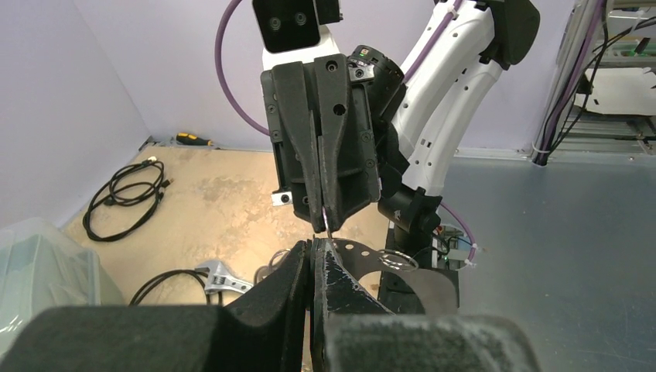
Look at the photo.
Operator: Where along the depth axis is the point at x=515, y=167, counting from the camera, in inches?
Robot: I'd estimate 27.8 in.
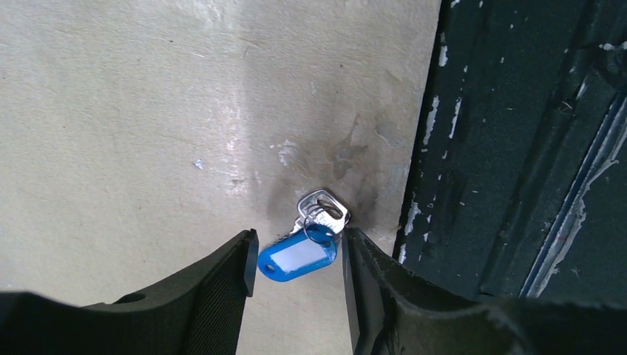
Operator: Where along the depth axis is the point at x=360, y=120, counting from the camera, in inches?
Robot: I'd estimate 5.1 in.
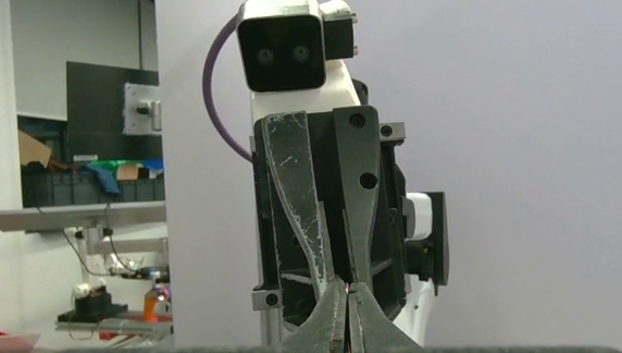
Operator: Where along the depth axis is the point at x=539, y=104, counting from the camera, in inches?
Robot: I'd estimate 27.4 in.
